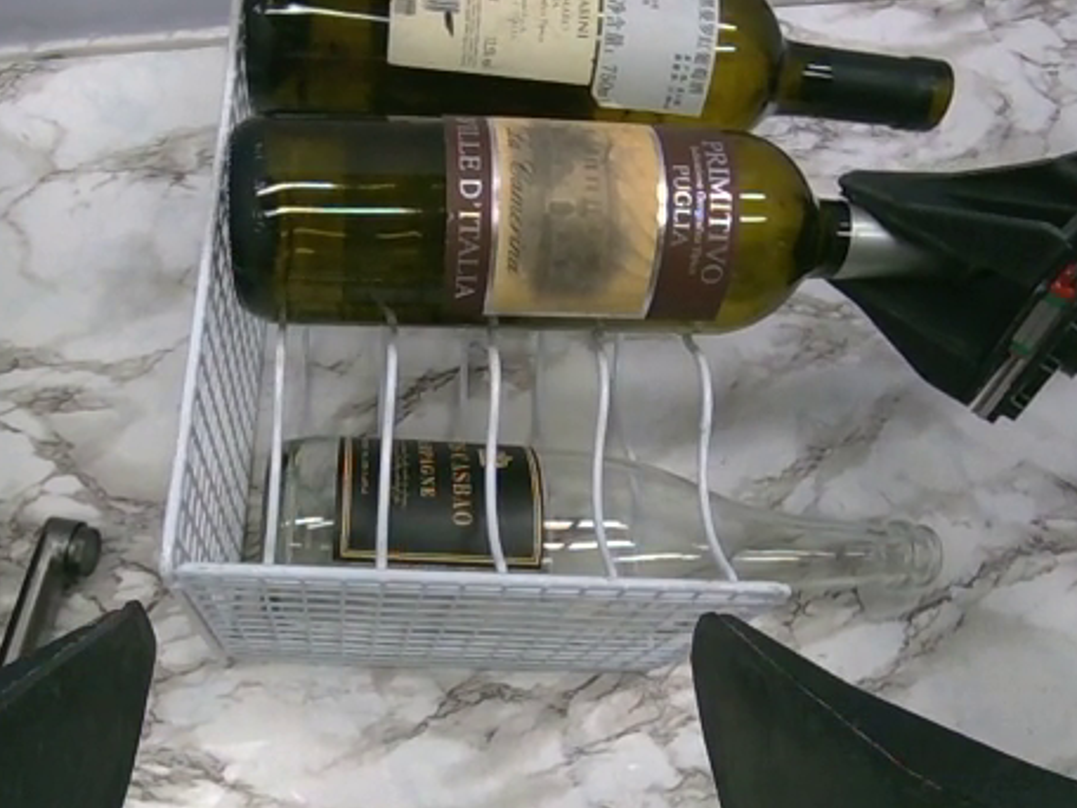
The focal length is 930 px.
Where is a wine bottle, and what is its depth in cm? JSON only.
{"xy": [464, 220], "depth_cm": 30.4}
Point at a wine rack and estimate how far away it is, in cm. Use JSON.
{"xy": [263, 610], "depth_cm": 32.0}
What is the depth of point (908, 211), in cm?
33.4
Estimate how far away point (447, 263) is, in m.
0.311
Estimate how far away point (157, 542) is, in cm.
43.4
